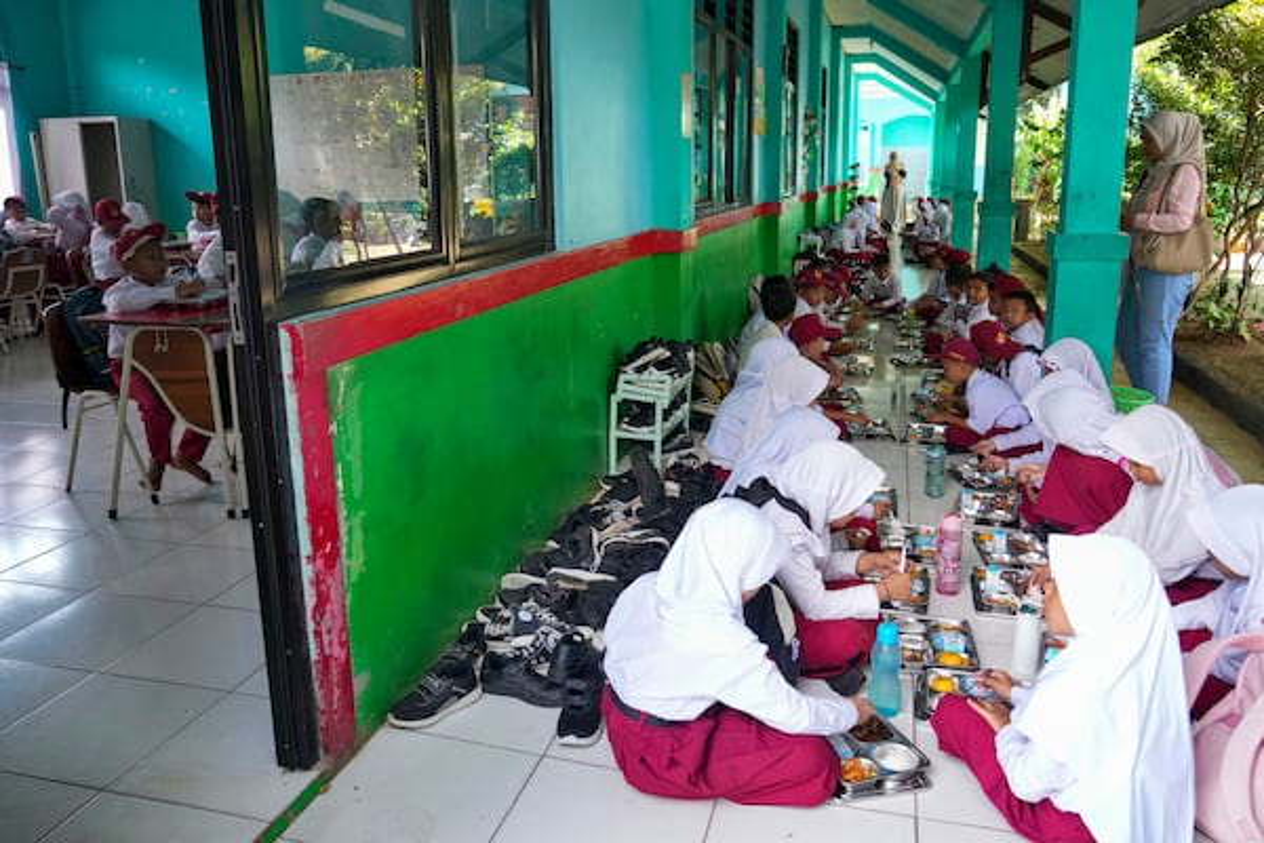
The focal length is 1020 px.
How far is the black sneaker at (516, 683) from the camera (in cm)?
320.9
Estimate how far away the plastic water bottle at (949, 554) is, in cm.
381.4
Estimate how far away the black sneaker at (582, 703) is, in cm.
303.1
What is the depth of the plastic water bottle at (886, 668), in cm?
306.8
